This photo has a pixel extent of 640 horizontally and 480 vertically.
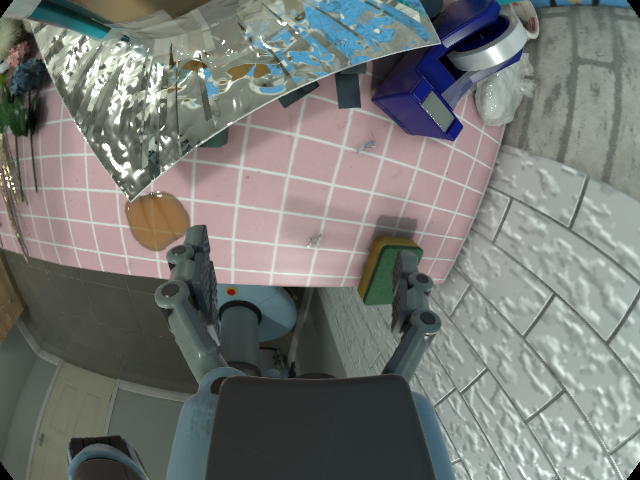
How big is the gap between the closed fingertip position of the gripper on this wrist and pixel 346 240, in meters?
0.153

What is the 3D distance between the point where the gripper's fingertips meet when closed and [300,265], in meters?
0.150

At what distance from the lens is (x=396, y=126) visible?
23.3 cm

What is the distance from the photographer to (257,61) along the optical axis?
12.3 centimetres

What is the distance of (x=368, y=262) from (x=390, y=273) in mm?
33

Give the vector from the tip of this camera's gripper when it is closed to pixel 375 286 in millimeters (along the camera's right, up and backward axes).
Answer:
(82, -49, -151)

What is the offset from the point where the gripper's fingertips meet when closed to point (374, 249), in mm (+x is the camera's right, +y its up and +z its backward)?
(79, 0, -147)

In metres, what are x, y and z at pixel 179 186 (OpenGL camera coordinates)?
(-0.148, 0.056, -0.213)

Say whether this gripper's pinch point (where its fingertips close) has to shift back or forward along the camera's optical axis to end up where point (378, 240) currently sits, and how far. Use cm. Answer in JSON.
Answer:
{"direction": "forward", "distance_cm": 14.3}

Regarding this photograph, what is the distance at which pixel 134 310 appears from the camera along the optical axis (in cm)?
111.1

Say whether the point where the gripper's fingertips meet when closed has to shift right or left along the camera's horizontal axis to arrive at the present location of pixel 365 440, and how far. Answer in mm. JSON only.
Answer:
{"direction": "right", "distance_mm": 16}

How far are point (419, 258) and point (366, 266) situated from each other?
0.073m

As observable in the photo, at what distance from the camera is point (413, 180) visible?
0.271m

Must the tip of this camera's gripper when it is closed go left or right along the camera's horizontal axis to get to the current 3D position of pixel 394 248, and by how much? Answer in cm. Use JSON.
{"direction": "right", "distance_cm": 10.0}

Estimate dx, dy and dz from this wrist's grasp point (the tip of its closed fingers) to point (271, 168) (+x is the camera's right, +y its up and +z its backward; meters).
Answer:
(-0.040, 0.085, -0.084)

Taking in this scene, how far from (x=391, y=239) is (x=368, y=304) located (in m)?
0.095

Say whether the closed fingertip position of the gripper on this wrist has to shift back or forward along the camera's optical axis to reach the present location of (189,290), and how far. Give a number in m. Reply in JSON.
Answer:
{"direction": "back", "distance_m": 0.059}

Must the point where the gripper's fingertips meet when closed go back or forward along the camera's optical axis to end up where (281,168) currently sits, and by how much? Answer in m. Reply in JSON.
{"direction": "forward", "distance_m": 0.086}

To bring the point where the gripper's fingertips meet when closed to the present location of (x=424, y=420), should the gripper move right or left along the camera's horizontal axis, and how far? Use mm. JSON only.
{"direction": "right", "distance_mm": 35}

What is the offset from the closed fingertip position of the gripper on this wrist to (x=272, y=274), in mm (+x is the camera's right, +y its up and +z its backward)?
(-50, -32, -146)
